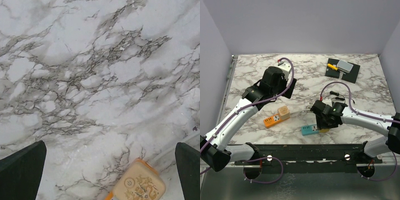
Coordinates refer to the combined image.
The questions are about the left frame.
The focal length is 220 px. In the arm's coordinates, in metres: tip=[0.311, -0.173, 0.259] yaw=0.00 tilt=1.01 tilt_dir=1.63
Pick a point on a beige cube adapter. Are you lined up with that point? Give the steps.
Beige cube adapter: pixel (139, 187)
Spot straight below the gripper: (128, 148)
Gap right in the picture: about 0.019 m
Gap up in the picture: about -0.053 m
Picture right, in the arm's axes = (cos(yaw), sin(yaw)) = (cos(0.00), sin(0.00)) = (1.000, 0.000)
Picture up, in the arm's axes = (-sin(yaw), cos(yaw)) = (0.000, 1.000)
Move = gap right * picture right + gap up * picture up = 0.019 * (1.000, 0.000) + (-0.053) * (0.000, 1.000) = (0.019, -0.053) m
Target = tip + move = (0.311, -0.173) + (0.019, -0.053) = (0.330, -0.226) m
Distance to move = sqrt(0.019^2 + (-0.053)^2) = 0.056 m
Lined up (within 0.02 m)? 0.056 >= 0.02, so no
